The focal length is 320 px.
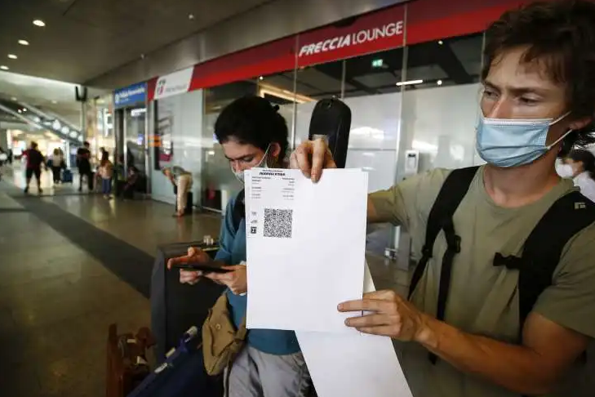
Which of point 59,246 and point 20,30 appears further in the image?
point 20,30

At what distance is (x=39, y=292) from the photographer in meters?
3.36

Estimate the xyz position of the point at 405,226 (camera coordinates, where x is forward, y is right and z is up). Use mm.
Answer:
(1007, 338, -88)

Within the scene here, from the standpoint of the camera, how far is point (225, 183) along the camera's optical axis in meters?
7.95

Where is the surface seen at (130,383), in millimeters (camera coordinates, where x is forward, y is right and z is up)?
(1555, -787, -871)

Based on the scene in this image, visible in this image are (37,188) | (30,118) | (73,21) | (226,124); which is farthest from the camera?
(30,118)

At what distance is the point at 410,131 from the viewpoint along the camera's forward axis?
15.7 ft

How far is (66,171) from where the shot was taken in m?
13.9

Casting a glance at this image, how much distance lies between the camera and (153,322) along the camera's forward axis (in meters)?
2.03

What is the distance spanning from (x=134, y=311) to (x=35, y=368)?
82cm

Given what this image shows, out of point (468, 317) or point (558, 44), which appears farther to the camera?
point (468, 317)

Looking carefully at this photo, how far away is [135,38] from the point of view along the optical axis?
814 centimetres

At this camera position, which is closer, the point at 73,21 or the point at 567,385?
the point at 567,385

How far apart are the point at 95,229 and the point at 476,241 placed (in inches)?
261

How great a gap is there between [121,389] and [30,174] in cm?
1248

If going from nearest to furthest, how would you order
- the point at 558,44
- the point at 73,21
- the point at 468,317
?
1. the point at 558,44
2. the point at 468,317
3. the point at 73,21

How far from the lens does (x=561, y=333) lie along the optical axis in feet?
2.06

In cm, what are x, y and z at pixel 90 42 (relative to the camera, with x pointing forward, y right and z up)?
(855, -542, 409)

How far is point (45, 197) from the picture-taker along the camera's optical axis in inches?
384

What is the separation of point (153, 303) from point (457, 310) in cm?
181

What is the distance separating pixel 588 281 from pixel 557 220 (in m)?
0.13

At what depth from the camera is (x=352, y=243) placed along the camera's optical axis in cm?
67

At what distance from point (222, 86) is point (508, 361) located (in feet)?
26.5
